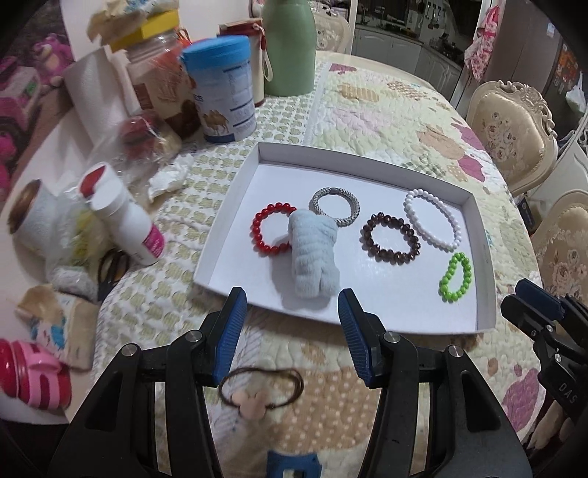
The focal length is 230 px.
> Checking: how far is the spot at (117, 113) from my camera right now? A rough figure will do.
approximately 10 inches
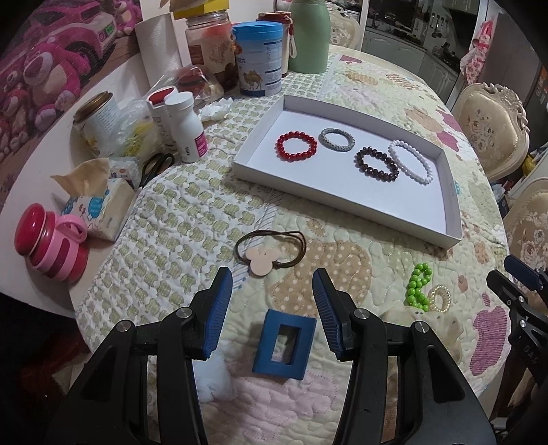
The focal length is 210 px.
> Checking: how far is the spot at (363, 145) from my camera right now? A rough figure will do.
approximately 13 inches
